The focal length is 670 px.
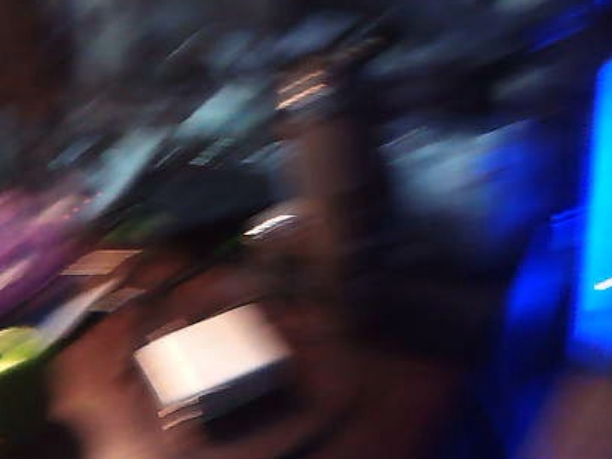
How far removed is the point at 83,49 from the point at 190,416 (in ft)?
3.330

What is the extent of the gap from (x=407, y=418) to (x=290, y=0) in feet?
2.580

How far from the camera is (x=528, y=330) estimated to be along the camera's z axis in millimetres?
571

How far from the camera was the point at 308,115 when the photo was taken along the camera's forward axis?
0.477 m

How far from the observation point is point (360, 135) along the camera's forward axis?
47.9 cm

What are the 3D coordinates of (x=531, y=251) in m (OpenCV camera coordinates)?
(0.210, 0.021, 0.636)

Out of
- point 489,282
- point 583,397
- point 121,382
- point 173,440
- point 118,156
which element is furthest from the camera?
point 118,156

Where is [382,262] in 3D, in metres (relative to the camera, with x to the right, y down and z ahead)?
(0.060, 0.026, 0.529)

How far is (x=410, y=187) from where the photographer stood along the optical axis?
1.938 feet

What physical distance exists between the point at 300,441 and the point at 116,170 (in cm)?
53.7

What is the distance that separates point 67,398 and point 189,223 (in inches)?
9.16

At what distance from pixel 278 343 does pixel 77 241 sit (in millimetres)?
322

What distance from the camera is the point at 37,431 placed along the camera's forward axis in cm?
46.2

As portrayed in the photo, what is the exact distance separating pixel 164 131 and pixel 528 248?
56.8cm

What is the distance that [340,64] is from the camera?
0.481m

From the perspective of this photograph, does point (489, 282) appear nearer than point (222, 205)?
Yes

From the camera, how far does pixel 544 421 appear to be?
0.403 m

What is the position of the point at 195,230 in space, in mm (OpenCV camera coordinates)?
(-113, 2, 686)

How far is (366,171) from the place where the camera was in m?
0.491

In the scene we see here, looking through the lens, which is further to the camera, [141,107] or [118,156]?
[141,107]

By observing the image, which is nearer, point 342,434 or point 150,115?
point 342,434

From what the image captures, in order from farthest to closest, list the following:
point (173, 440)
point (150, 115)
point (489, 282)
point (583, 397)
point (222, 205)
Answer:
point (150, 115), point (222, 205), point (489, 282), point (173, 440), point (583, 397)

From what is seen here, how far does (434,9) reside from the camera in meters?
0.902
